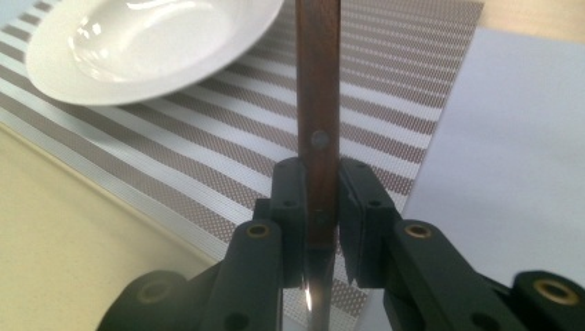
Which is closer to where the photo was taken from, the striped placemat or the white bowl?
The striped placemat.
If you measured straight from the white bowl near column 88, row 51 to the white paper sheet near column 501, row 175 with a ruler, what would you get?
31.6 cm.
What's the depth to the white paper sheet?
16.0 cm.
